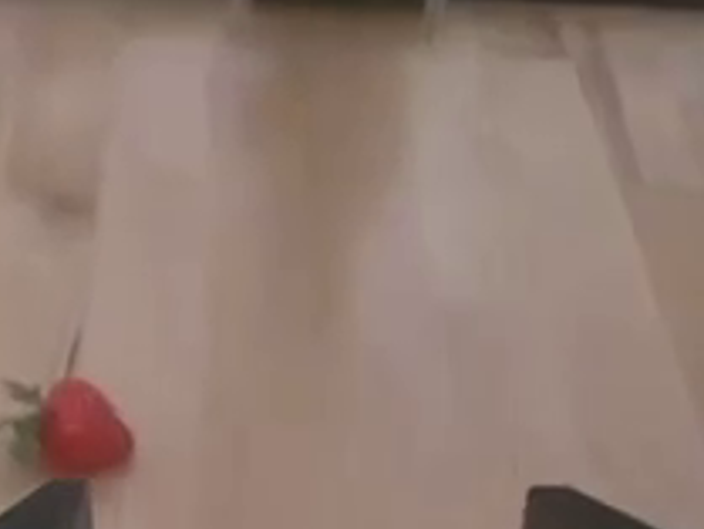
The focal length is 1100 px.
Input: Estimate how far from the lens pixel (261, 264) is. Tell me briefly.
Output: The camera is separated from pixel (261, 264) by 18.2 inches.
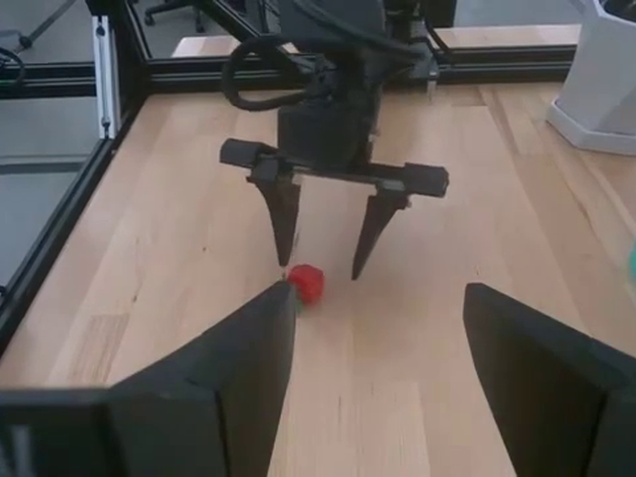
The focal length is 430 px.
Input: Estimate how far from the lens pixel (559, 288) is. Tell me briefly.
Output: The camera is separated from pixel (559, 288) by 14.1 inches.
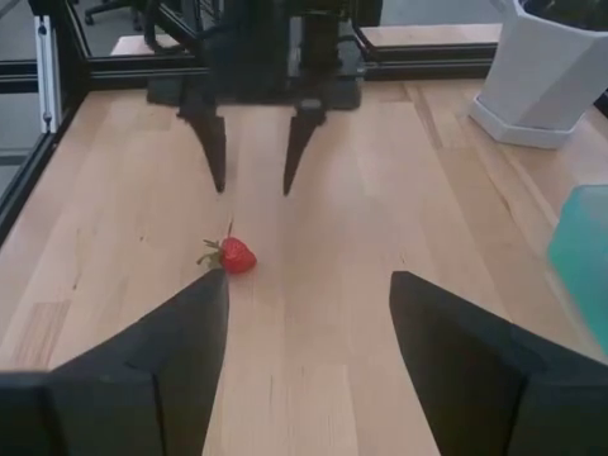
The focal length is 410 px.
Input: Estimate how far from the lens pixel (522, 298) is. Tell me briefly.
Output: The camera is separated from pixel (522, 298) by 14.4 inches.
